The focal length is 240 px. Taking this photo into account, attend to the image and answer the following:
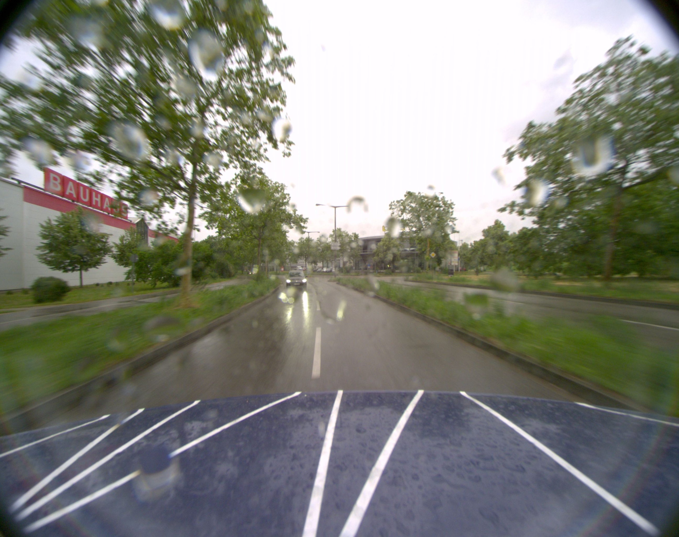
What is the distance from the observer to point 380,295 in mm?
12566

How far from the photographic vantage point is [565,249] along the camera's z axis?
68.0 ft

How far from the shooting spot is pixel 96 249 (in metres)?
20.8

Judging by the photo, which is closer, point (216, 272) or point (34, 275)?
point (34, 275)

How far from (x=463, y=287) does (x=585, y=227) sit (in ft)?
50.1

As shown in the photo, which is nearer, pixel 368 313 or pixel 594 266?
pixel 368 313

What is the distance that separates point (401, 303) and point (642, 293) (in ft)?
33.3

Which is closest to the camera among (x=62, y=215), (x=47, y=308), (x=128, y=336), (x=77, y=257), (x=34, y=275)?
(x=128, y=336)

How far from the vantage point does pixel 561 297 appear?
1083 cm

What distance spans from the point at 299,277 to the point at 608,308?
18.7 m

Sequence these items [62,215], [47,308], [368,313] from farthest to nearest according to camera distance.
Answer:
[62,215] → [47,308] → [368,313]

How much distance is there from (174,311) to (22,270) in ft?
80.5

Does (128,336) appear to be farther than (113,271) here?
No

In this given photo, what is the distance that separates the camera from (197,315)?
26.6ft

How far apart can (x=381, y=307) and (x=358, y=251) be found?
47.1m

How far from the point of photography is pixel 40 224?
856 inches

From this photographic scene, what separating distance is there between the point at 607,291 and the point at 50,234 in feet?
120

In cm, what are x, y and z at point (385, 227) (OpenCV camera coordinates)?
(1414, -1380, 7616)

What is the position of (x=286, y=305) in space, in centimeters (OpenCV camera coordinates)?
(-267, 166, 1174)

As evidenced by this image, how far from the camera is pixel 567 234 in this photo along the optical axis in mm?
22449

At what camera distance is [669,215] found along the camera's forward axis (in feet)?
63.7

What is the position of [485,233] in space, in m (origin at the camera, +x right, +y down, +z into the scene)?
(28.09, -7.32, 46.39)

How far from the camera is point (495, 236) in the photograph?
44587mm
